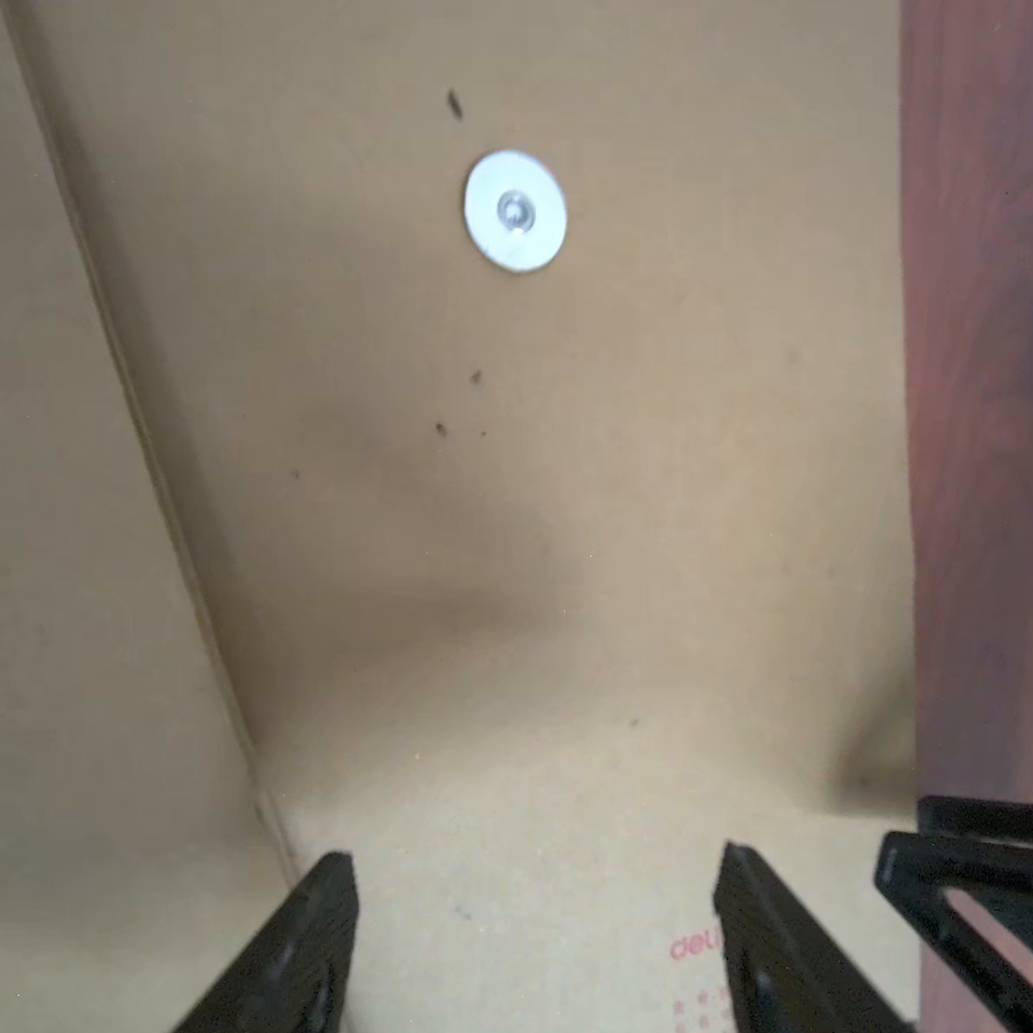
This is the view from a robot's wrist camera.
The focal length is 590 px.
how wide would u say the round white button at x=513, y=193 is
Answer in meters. Approx. 0.024 m
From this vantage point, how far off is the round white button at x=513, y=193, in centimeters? Approx. 13.5 cm
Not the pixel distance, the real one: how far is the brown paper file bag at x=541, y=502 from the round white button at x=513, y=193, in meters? Approx. 0.067 m
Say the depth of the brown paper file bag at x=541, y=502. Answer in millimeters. Approx. 138 mm
